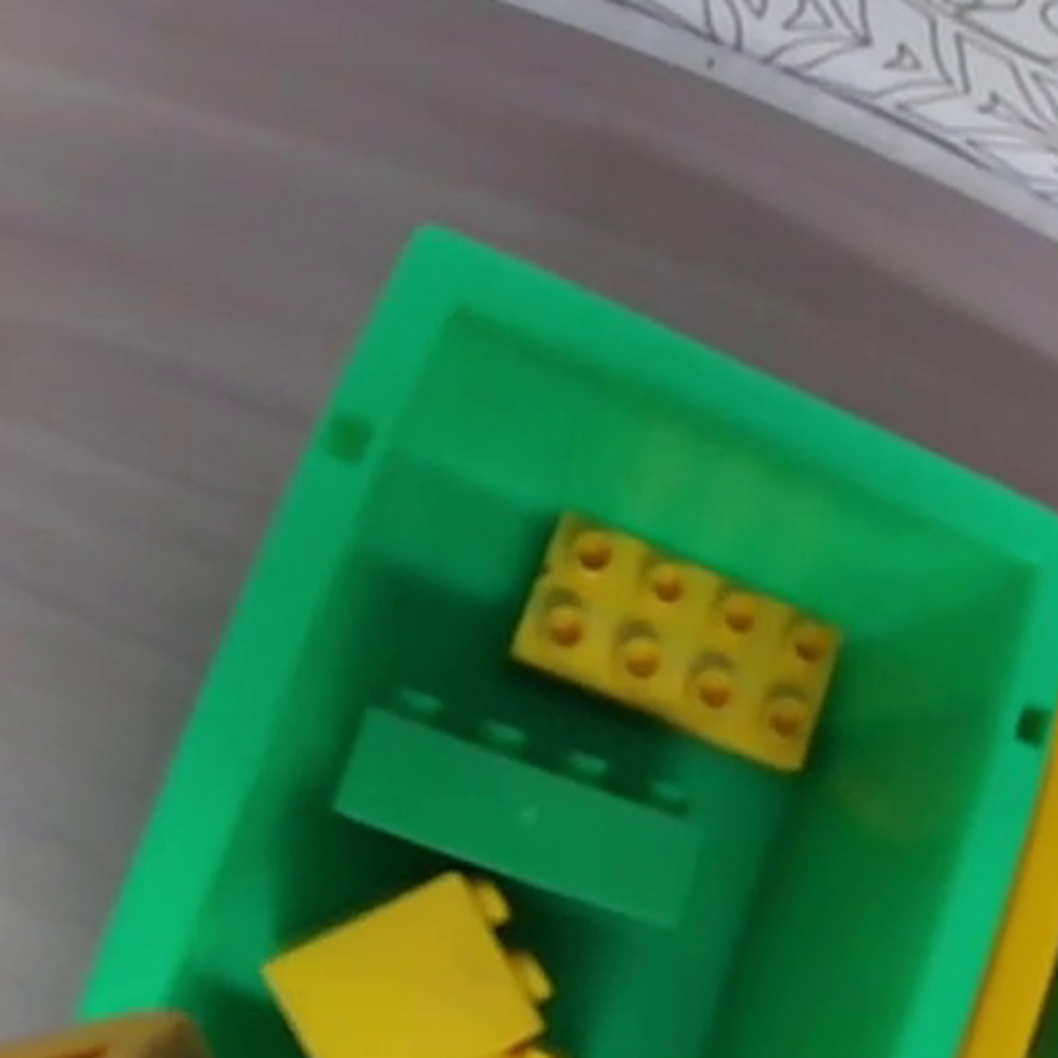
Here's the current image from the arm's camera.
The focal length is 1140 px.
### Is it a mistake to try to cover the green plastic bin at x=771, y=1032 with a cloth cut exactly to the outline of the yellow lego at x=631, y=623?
yes

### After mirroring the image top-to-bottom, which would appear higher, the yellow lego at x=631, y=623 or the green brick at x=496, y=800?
the green brick

